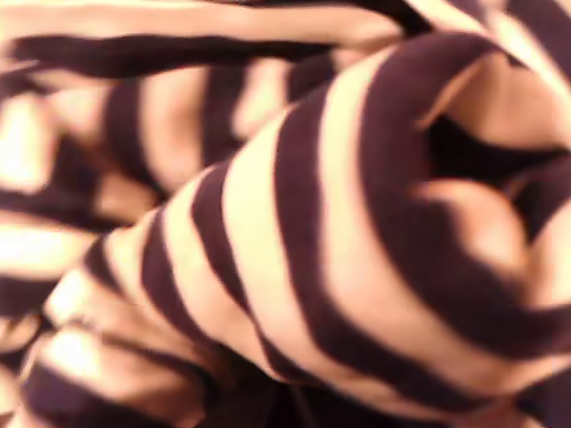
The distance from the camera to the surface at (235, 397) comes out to 4.0 inches.
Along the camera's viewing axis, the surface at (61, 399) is 4.4 inches out.
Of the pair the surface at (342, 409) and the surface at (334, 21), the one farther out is the surface at (334, 21).
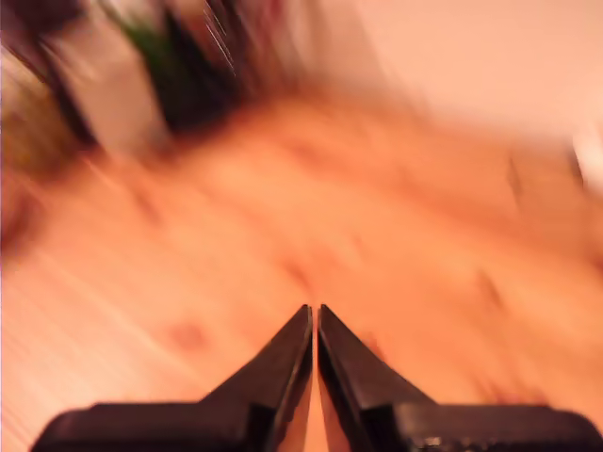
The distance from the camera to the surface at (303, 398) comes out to 4.2 inches.
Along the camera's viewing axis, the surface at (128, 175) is 24.8 inches out.
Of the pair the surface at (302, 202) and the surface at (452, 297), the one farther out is the surface at (302, 202).
